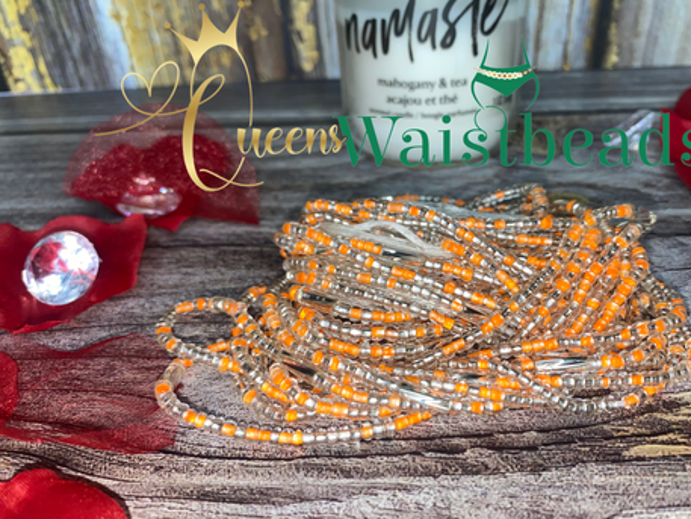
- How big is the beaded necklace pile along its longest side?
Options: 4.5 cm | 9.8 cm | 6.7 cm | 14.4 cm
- 14.4 cm
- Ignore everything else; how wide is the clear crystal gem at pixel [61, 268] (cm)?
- 2.4 cm
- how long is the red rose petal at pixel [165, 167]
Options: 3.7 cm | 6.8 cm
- 6.8 cm
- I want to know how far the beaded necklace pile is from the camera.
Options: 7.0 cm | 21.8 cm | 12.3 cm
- 21.8 cm
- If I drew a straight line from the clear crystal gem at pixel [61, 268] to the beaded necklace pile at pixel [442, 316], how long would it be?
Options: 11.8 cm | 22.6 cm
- 11.8 cm
